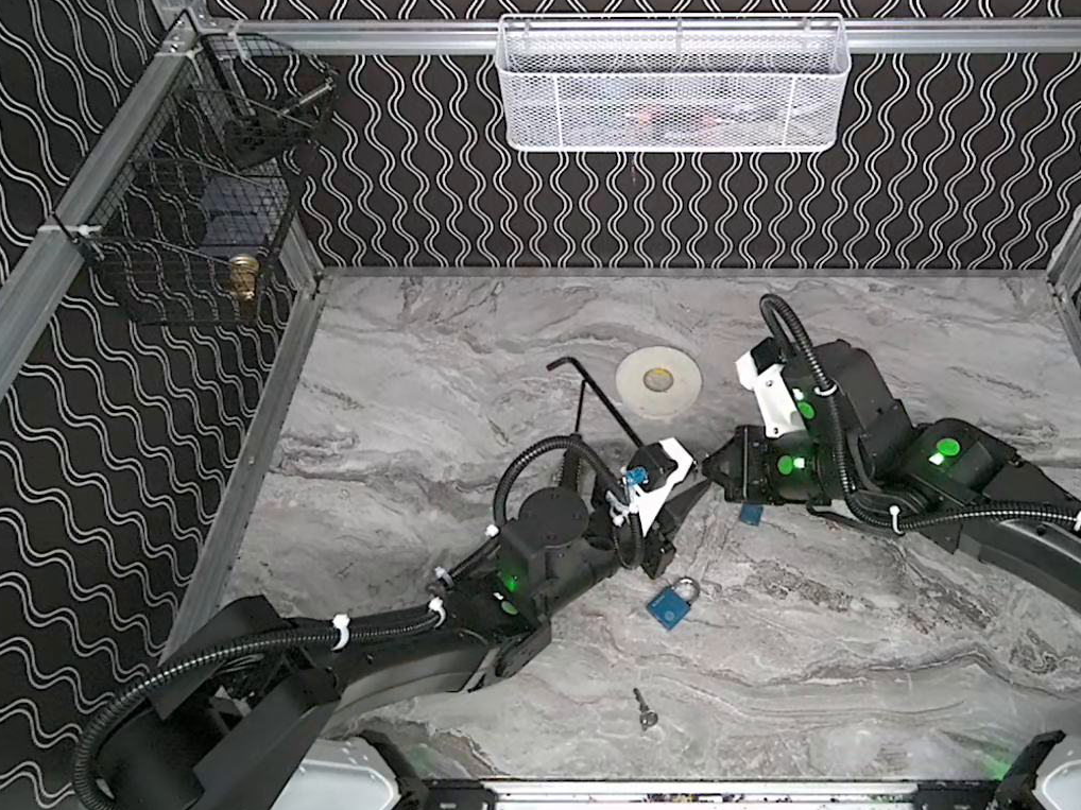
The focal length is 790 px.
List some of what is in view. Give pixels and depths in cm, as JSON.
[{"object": "brass padlock in basket", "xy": [242, 265], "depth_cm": 82.5}, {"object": "black wire basket", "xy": [193, 224], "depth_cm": 95.2}, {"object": "large blue padlock", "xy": [673, 603], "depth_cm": 88.9}, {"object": "black hex key", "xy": [568, 360], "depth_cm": 111.7}, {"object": "white tape roll", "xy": [659, 383], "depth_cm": 108.8}, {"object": "white wire basket", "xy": [711, 86], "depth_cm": 61.7}]
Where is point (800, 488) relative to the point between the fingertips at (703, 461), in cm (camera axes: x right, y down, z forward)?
7.0, 0.7, -12.0
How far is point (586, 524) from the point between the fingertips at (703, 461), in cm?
17.3
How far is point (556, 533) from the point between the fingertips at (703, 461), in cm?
19.3
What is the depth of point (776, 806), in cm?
78.1
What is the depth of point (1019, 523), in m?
0.501
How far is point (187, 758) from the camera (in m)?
0.437
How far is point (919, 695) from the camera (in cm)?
84.0
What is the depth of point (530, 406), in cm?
107.1
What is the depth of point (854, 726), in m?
0.820
